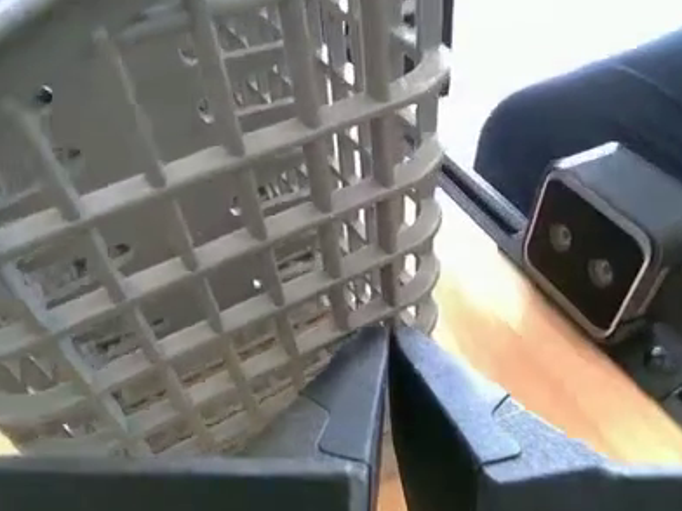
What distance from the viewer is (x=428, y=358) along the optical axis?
8.7 centimetres

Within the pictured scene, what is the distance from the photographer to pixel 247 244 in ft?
0.298

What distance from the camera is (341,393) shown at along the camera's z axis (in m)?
0.074

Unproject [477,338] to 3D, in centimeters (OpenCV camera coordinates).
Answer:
(4.7, 2.9, 19.6)

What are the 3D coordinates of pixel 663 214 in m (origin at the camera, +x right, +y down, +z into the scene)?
(0.088, -0.011, 0.154)

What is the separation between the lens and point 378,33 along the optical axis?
0.264 ft

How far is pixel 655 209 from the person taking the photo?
156mm

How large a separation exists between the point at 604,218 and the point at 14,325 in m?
0.149

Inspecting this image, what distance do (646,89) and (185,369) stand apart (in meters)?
0.556

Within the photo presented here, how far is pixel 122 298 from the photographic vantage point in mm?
85

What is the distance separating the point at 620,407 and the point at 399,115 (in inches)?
5.18

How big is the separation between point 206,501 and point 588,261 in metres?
0.164

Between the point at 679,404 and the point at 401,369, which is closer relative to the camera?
the point at 401,369

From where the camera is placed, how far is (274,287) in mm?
99

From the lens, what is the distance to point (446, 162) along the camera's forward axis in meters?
0.270

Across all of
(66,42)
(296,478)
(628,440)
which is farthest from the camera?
(628,440)

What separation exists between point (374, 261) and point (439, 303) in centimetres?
10.9

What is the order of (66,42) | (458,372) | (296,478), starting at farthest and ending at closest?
(458,372), (66,42), (296,478)

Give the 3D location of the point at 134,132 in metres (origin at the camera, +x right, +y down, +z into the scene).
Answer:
(-0.027, -0.016, 0.074)

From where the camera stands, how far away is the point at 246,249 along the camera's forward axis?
0.091 metres

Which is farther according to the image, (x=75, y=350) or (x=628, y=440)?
(x=628, y=440)

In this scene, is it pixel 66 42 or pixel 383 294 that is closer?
pixel 66 42

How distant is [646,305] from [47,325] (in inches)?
6.35
